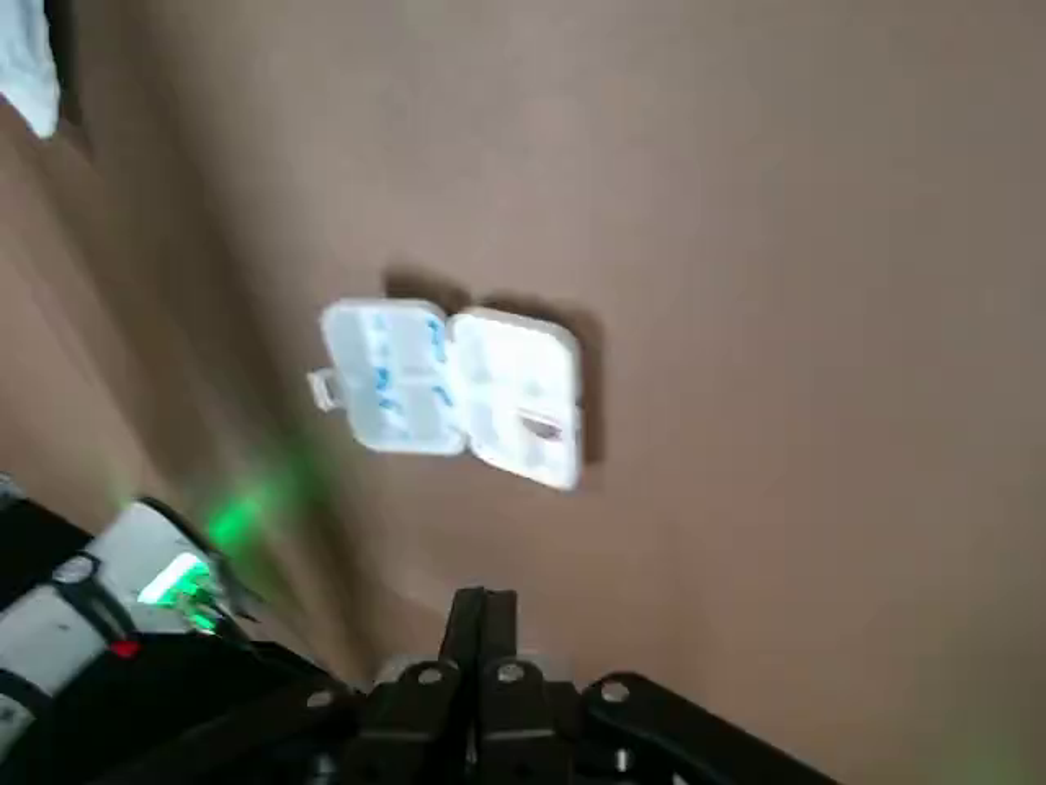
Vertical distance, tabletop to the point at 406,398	2.3 centimeters
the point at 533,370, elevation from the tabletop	1.6 centimeters
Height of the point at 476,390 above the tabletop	1.6 centimeters
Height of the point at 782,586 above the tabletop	0.0 centimeters
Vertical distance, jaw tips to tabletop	18.9 centimeters
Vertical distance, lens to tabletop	26.1 centimeters
